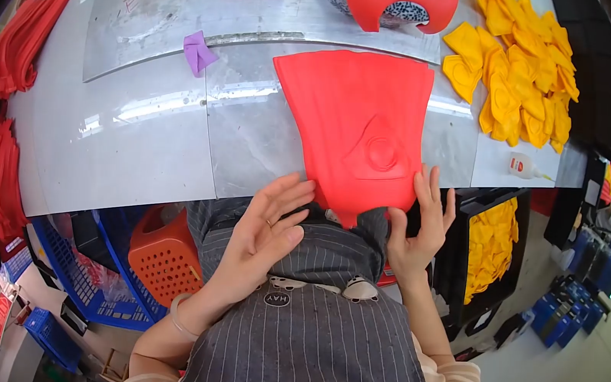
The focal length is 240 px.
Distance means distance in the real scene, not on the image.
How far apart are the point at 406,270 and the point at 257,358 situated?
21.7 centimetres

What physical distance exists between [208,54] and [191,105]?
65mm

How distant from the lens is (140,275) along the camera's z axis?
2.127 ft

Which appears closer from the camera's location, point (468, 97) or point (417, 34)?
point (417, 34)

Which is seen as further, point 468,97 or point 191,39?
point 468,97

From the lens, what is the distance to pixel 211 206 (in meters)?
0.355

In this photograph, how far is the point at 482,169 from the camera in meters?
0.330

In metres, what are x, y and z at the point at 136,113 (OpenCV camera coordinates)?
(-0.223, -0.108, 0.242)

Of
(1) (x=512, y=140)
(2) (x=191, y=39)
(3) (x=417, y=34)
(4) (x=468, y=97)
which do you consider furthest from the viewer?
(1) (x=512, y=140)

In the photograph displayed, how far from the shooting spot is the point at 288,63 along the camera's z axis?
23.9 cm

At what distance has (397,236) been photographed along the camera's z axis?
272 mm

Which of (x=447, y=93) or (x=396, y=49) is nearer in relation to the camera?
(x=396, y=49)

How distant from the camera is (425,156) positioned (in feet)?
1.004

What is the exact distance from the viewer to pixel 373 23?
18.6 centimetres

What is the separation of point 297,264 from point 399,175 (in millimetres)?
177

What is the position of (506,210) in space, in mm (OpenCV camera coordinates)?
(694, 51, 596)

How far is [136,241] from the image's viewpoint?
651 mm

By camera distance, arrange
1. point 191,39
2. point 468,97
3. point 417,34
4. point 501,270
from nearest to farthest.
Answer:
1. point 191,39
2. point 417,34
3. point 468,97
4. point 501,270

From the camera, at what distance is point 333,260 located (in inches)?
12.79

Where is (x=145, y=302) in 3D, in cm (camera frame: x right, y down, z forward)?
(-71.7, 47.6, 78.1)

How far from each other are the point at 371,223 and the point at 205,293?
0.908ft

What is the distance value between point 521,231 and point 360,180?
857 mm

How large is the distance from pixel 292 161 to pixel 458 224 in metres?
0.591
